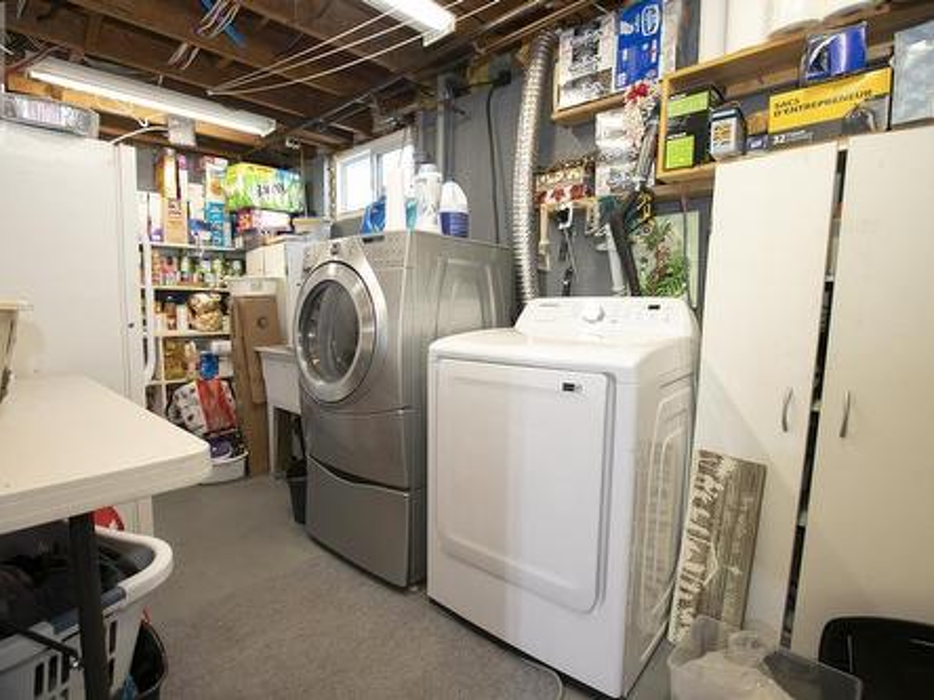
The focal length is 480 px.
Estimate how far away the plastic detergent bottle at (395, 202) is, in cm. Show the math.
Opposite edges: (398, 165), (394, 231)
True size: about 29.6 cm
Apparent size = sqrt((398 - 394)^2 + (231 - 165)^2) = 66 px
Depth = focal length * true size / apparent size = 480 * 29.6 / 66 = 215.3 cm
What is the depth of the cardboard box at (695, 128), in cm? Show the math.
Opposite edges: (691, 89), (691, 168)
True size: about 27.9 cm
Apparent size = 168 - 89 = 79 px
Depth = focal length * true size / apparent size = 480 * 27.9 / 79 = 169.5 cm
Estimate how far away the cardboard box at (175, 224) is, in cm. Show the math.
Opposite edges: (175, 199), (176, 244)
True size: about 36.0 cm
Apparent size = sqrt((176 - 175)^2 + (244 - 199)^2) = 45 px
Depth = focal length * true size / apparent size = 480 * 36.0 / 45 = 384.0 cm
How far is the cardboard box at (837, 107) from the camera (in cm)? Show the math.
Opposite edges: (766, 120), (891, 97)
True size: about 36.8 cm
Apparent size = sqrt((891 - 766)^2 + (120 - 97)^2) = 127 px
Depth = focal length * true size / apparent size = 480 * 36.8 / 127 = 139.1 cm
